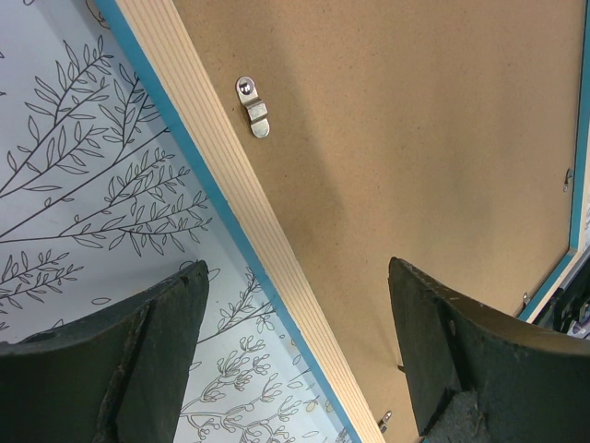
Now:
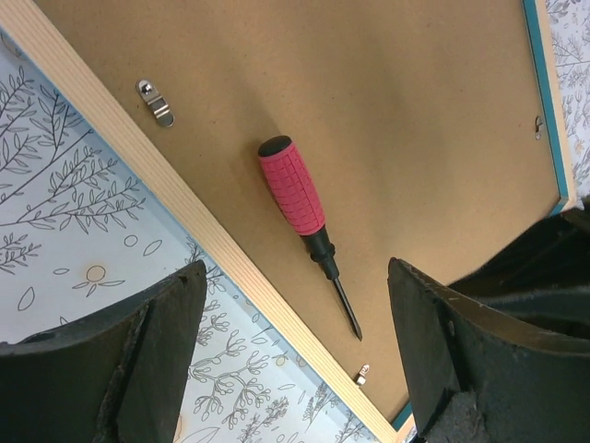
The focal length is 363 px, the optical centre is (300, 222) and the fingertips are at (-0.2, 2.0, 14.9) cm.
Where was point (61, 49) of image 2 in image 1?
[170, 22]
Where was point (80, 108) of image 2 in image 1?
[174, 96]
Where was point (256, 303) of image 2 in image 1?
[307, 338]
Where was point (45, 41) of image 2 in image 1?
[152, 9]
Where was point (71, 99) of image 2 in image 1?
[166, 83]
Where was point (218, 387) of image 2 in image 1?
[246, 437]
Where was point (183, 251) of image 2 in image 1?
[240, 283]
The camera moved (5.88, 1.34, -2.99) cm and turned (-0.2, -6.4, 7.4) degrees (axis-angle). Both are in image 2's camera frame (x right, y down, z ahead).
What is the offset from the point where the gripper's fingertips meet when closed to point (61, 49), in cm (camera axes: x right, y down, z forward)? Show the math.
In image 1: (170, 22)
Lens distortion: small
Corrected for the turn = (170, 22) rotated by (0.2, 6.4, -7.4) degrees = (190, 43)
Disparity in x = 190 - 61 = 129 px
Pixels from centre = 190 - 300 = -110 px
Depth = (focal length * move right - pixels from centre * move ahead) / disparity = (363 * 5.88 - (-110) * (-2.99)) / 129 = (2134.44 - 328.9) / 129 = 1805.54 / 129 = 14.0 cm
Right of the camera: about -9.4 cm
Down from the camera: about -6.8 cm
From the fingertips = (right, down, depth) - fingertips = (-9.4, -6.8, 14.0) - (-0.2, 2.0, 14.9) = (-9.2, -8.8, -0.9) cm
Between the fingers? no
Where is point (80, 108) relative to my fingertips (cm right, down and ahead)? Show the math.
In image 1: (174, 96)
Lens distortion: small
Corrected for the turn = (174, 96) rotated by (0.2, 6.4, -7.4) degrees = (203, 113)
Disparity in x = 203 - 80 = 123 px
Pixels from centre = 203 - 300 = -97 px
Depth = (focal length * move right - pixels from centre * move ahead) / disparity = (363 * 5.88 - (-97) * (-2.99)) / 123 = (2134.44 - 290.03) / 123 = 1844.41 / 123 = 15.0 cm
Right of the camera = (x - centre x) * depth / focal length = (80 - 300) * 15.0 / 363 = -9.1 cm
Down from the camera = (y - centre y) * depth / focal length = (108 - 222) * 15.0 / 363 = -4.7 cm
From the fingertips = (right, down, depth) - fingertips = (-9.1, -4.7, 15.0) - (-0.2, 2.0, 14.9) = (-8.9, -6.7, 0.1) cm
Between the fingers? no
